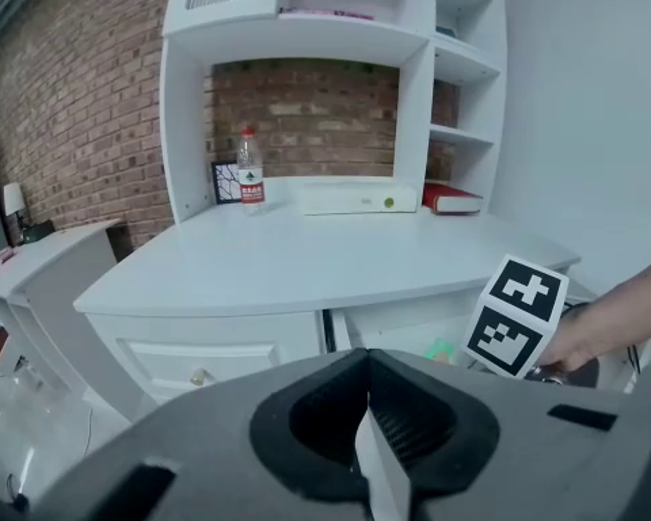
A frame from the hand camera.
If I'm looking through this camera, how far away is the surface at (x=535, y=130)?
Looks like 49.4 cm.
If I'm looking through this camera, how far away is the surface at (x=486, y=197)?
Looks like 54.8 cm.
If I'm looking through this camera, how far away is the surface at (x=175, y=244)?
Looks like 40.5 cm.
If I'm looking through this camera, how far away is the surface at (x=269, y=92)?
Looks like 63.4 cm.
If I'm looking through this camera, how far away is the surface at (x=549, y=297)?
Looks like 9.8 cm.
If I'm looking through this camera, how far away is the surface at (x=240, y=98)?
Looks like 63.7 cm.
